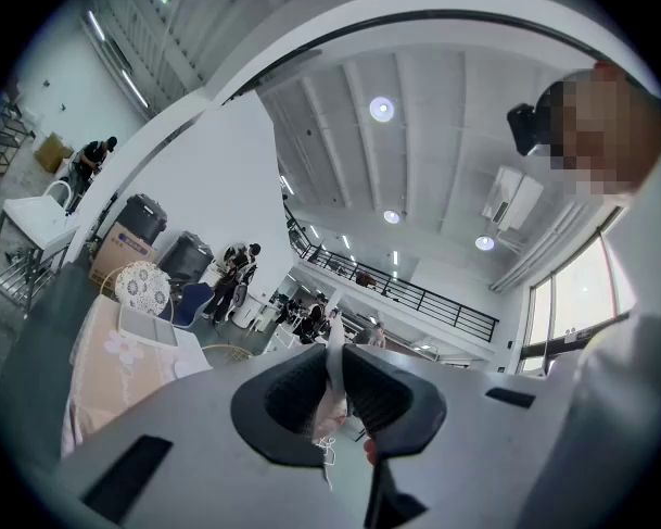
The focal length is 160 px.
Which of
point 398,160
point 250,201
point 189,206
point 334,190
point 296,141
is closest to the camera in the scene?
point 189,206

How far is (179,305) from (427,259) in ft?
23.29

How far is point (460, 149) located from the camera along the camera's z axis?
9.854 feet

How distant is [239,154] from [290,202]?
276.20 inches

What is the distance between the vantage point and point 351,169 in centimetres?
582.3

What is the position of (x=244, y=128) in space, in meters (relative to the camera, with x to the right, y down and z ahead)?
(-1.513, -2.411, 2.225)

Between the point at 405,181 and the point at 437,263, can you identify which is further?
the point at 437,263

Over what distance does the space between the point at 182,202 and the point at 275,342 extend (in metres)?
2.54

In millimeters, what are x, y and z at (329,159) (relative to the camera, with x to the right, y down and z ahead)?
(-43, -4064, 5705)

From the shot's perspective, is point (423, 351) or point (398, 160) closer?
point (398, 160)

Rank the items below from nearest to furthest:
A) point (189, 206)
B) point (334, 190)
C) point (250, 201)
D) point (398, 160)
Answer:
point (189, 206), point (250, 201), point (398, 160), point (334, 190)

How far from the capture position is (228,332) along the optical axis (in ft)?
8.30

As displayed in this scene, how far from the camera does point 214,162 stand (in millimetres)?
2117

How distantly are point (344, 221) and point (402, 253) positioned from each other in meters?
3.04

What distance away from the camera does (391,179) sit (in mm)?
5305

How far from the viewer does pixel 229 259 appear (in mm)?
2834

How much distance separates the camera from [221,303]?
2567 mm

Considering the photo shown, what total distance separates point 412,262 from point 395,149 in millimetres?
4656

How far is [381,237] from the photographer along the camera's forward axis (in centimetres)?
675.9

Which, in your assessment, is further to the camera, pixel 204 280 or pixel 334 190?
pixel 334 190

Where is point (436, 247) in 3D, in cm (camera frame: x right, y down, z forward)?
(417.2, -69.4, 577.6)

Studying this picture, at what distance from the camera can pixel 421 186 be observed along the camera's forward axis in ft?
15.51

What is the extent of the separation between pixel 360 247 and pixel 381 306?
163.91 inches
